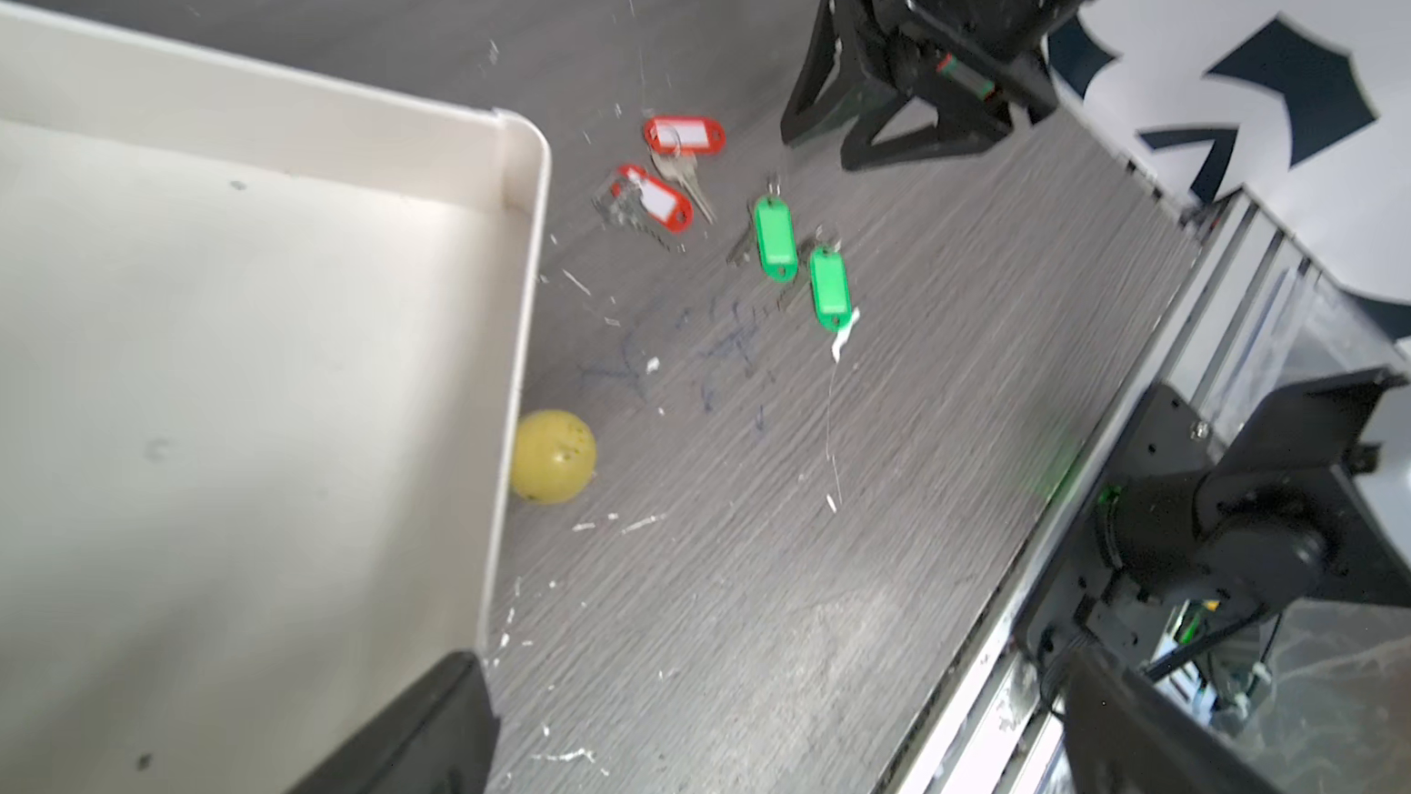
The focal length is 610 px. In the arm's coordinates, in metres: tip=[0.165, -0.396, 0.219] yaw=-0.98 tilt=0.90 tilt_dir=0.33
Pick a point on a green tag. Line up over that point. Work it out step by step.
Green tag: at (832, 300)
Where the gripper would land: (631, 637)
Gap right in the image ≈ 0.104 m
Gap up in the image ≈ 0.169 m
Image right, in the arm's axes = (cos(yaw), sin(yaw)) = (cos(-0.98), sin(-0.98)) = (0.557, -0.830)
Image up, in the arm's axes = (-sin(yaw), cos(yaw)) = (0.830, 0.557)
Move = gap right × image right + gap up × image up = 0.104 × (0.557, -0.830) + 0.169 × (0.830, 0.557) = (0.198, 0.008) m
Goal = tip + move = (0.165, -0.396) + (0.198, 0.008) = (0.363, -0.388) m
Distance to move = √(0.198² + 0.008²) = 0.198 m
Lined up before moving (within 0.02 m)? 0.198 ≥ 0.02, so no
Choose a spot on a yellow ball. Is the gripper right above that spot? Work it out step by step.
Yellow ball: at (553, 440)
Where the gripper would land: (631, 637)
Gap right in the image ≈ -0.040 m
Gap up in the image ≈ 0.057 m
Image right, in the arm's axes = (cos(yaw), sin(yaw)) = (cos(-0.98), sin(-0.98)) = (0.557, -0.830)
Image up, in the arm's axes = (-sin(yaw), cos(yaw)) = (0.830, 0.557)
Move = gap right × image right + gap up × image up = -0.040 × (0.557, -0.830) + 0.057 × (0.830, 0.557) = (0.025, 0.065) m
Goal = tip + move = (0.165, -0.396) + (0.025, 0.065) = (0.190, -0.331) m
Distance to move = √(0.025² + 0.065²) = 0.070 m
Lined up (within 0.02 m)? 0.070 ≥ 0.02, so no
